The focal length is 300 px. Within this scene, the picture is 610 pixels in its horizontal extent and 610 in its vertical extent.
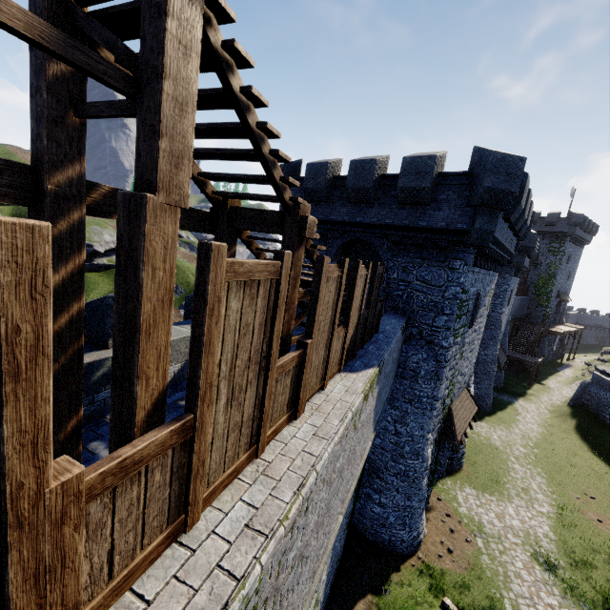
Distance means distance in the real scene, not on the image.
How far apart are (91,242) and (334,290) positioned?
155 ft

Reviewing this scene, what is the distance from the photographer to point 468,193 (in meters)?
11.5

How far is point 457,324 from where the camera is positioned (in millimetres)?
13031

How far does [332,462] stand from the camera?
391 centimetres

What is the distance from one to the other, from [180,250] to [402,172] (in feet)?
186

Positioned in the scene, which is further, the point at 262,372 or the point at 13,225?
the point at 262,372

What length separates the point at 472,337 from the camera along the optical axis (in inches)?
673

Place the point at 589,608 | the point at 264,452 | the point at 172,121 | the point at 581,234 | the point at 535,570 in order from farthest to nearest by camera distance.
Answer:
the point at 581,234 → the point at 535,570 → the point at 589,608 → the point at 264,452 → the point at 172,121

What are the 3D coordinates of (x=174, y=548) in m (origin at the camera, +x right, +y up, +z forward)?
(-0.95, -1.78, 2.23)

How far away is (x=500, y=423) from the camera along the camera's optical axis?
27.6 metres

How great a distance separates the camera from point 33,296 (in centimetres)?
111

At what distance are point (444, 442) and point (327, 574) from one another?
1228cm

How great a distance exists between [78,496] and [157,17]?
118 inches

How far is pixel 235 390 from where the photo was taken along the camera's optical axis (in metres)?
2.66

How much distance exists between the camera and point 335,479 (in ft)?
14.6

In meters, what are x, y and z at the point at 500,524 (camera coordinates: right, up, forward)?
(10.45, -11.72, 16.27)

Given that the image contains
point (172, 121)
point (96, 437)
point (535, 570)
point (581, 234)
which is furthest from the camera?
point (581, 234)

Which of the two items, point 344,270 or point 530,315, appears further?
point 530,315

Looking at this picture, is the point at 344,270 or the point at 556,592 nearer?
the point at 344,270

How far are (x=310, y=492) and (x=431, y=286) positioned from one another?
37.7ft

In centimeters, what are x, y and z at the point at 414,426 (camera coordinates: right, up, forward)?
(469, -523, 1312)

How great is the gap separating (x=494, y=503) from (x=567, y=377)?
34.4 meters

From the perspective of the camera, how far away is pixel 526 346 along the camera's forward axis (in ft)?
133
